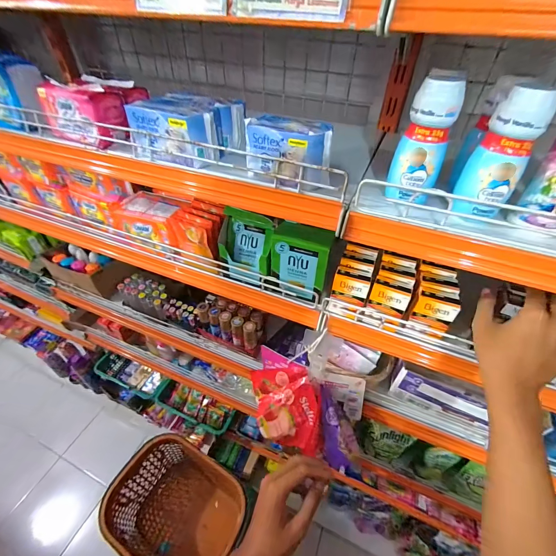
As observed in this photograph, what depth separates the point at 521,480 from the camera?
0.28 metres

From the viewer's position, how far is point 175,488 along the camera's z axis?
867mm

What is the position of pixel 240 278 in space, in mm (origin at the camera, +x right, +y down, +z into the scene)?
(-69, 1, 527)

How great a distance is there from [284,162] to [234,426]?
0.97m

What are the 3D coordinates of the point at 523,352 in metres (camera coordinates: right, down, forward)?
(0.271, 0.083, 0.316)

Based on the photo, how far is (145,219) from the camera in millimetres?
527

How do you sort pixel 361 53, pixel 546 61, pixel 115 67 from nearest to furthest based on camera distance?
pixel 546 61 < pixel 361 53 < pixel 115 67

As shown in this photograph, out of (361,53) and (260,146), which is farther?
(361,53)

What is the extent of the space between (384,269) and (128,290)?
0.69 meters

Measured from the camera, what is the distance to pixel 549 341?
30.9cm

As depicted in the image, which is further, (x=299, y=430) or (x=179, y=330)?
(x=179, y=330)

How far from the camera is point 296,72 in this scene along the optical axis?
23.78 inches

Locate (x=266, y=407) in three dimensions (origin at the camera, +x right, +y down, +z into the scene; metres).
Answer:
(-0.024, 0.261, 0.578)

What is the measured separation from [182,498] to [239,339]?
1.844ft

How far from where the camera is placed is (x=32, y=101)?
46.0cm

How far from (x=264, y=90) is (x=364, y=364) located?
2.067 feet

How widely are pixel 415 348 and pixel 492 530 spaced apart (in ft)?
0.72

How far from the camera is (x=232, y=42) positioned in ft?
1.99

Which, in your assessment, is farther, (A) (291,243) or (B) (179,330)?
(B) (179,330)

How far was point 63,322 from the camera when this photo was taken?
1145 millimetres

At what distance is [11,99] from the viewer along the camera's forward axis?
47.3cm

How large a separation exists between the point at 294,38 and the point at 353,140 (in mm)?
227

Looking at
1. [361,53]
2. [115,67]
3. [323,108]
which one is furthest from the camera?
[115,67]
